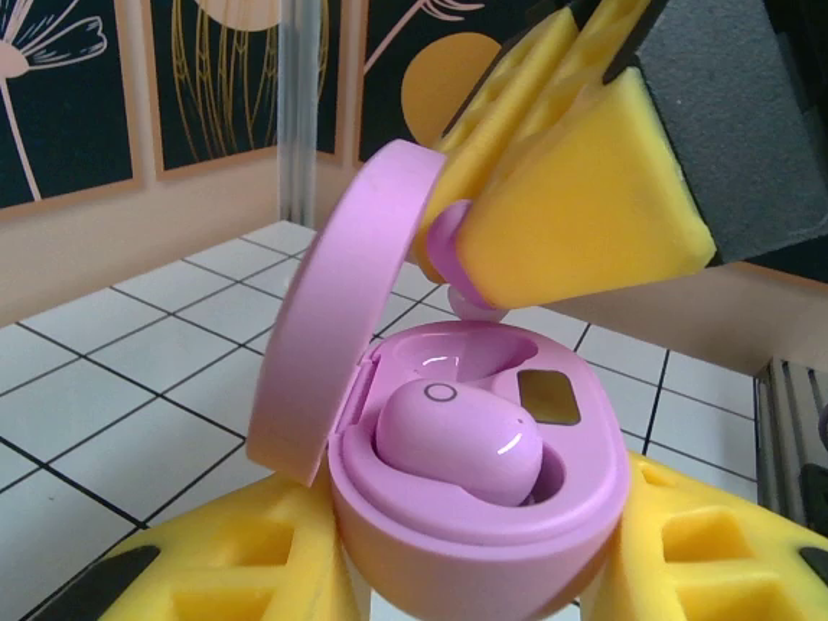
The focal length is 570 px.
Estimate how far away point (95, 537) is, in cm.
37.0
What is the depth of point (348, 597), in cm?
6.7
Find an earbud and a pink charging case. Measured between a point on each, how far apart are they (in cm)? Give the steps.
Earbud: pixel (459, 433), depth ≈ 6.6 cm
Pink charging case: pixel (447, 555), depth ≈ 5.9 cm
Gap across the image ≈ 1.1 cm
Depth gap = 6.6 − 5.9 = 0.7 cm
Straight-line distance = √(gap across the image² + depth gap²) = √(1.1² + 0.7²) = 1.3 cm
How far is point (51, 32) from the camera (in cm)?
53.2
